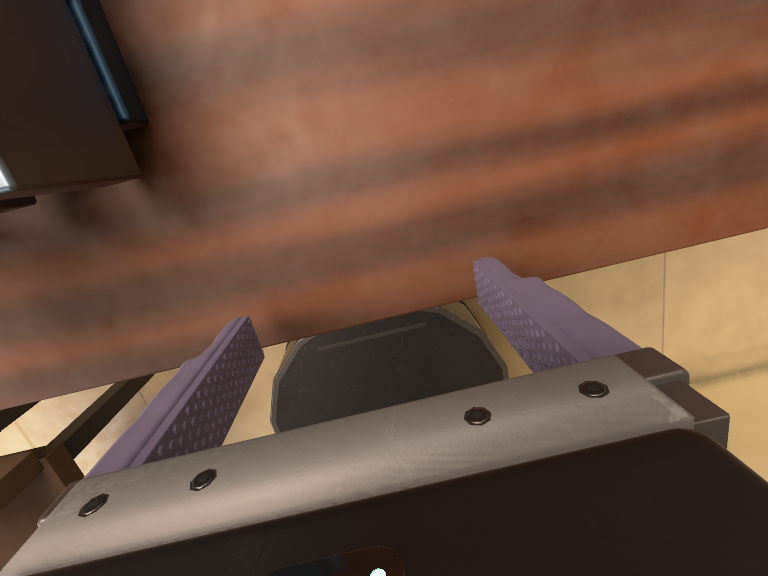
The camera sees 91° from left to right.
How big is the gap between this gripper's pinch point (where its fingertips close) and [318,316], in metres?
0.043

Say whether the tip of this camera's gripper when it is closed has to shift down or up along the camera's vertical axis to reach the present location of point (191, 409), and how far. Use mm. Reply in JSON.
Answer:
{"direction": "down", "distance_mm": 27}

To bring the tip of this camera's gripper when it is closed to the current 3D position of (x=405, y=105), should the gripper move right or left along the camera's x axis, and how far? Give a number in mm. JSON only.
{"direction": "right", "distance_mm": 19}

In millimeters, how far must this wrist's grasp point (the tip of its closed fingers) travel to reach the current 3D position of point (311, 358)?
694

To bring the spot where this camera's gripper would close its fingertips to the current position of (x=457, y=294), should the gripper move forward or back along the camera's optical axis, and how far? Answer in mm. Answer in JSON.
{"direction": "forward", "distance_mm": 32}

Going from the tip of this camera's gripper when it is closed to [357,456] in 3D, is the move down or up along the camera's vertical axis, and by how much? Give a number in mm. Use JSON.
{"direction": "down", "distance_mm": 18}

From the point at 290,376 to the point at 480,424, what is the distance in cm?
84.6

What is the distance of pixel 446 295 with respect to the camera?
217mm

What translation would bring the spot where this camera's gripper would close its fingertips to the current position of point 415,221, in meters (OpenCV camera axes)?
(0.026, -0.047, 0.016)

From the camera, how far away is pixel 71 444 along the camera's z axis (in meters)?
0.711

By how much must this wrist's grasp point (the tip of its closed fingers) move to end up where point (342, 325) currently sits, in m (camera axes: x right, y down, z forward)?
(-0.015, 0.011, 0.034)

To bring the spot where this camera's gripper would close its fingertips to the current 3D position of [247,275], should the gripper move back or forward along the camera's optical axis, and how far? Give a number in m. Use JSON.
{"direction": "forward", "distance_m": 0.021}

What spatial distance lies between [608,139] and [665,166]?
0.036 metres

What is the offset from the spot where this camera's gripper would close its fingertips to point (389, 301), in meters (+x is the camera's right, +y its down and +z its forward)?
(0.012, -0.003, 0.031)

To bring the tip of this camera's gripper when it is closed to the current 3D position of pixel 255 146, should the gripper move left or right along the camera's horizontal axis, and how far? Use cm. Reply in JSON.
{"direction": "left", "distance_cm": 5.4}

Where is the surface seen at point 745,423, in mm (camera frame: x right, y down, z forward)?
(1012, 379, 1048)

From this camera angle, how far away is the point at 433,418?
0.068 m

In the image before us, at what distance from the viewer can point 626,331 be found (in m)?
1.151

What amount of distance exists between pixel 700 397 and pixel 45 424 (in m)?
1.599

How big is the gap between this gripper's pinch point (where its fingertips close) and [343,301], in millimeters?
33
